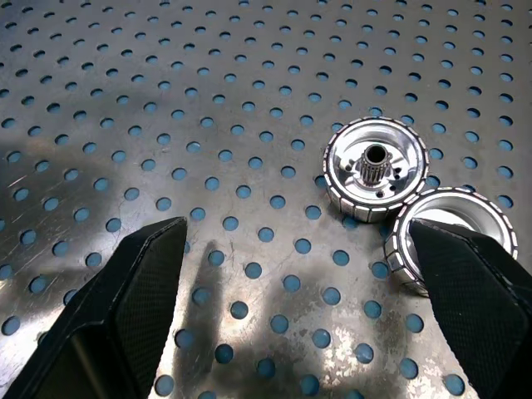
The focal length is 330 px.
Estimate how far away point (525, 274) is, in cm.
6.6
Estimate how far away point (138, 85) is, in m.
0.17
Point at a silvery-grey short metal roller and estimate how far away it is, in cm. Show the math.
Location: (376, 158)
Opposite edges: (333, 203), (413, 129)
Apparent span = √((413 - 333)² + (203 - 129)²) = 109 px
Actual span ≈ 4.4 cm
Distance = focal length × actual span / apparent span = 330 × 4.4 / 109 = 13.3 cm
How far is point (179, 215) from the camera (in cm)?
13.6
